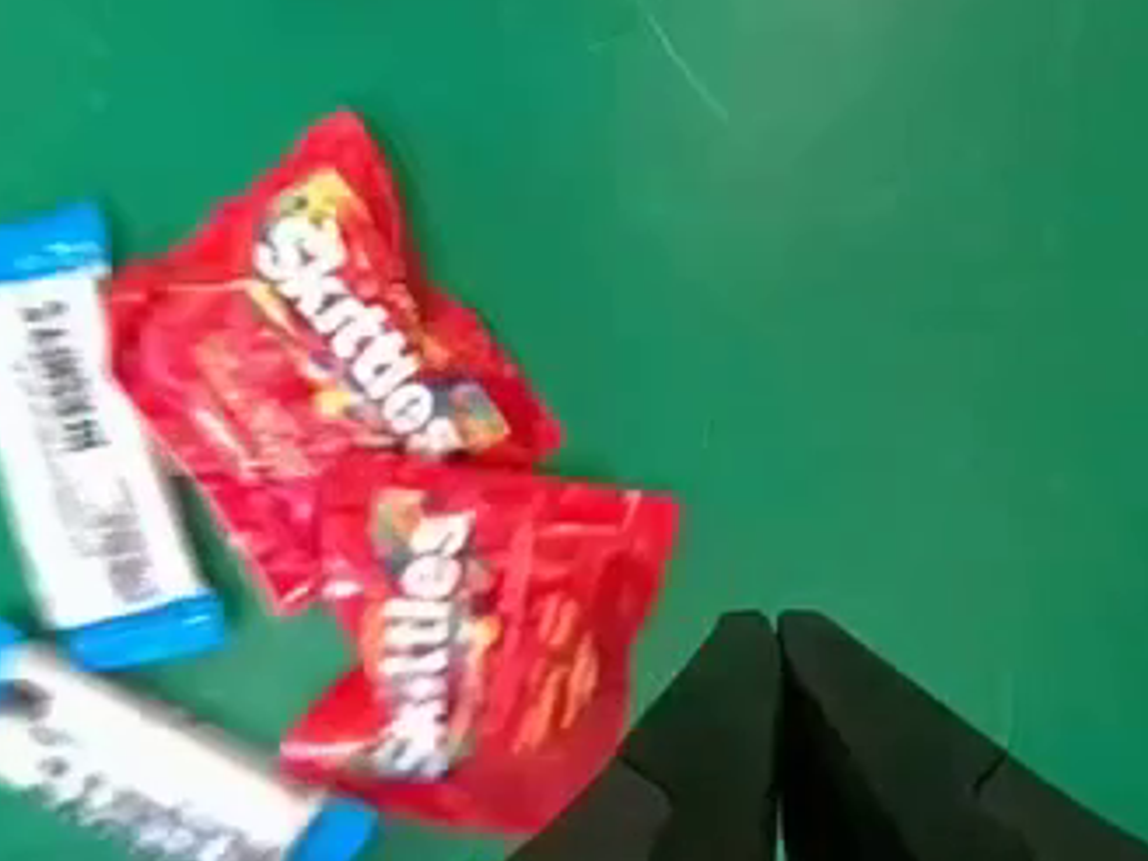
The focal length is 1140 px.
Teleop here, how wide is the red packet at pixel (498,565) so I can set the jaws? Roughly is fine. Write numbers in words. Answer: six centimetres
